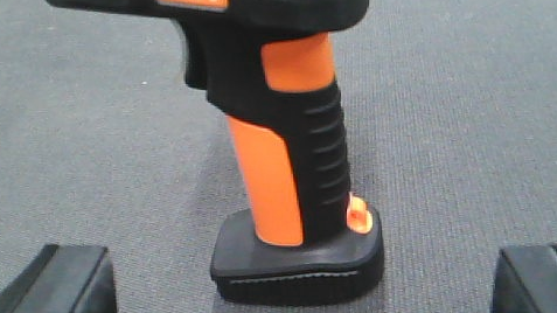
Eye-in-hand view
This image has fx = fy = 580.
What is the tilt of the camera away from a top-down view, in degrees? 53
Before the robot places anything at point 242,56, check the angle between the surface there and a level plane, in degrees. 89
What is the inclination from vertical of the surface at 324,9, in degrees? 3
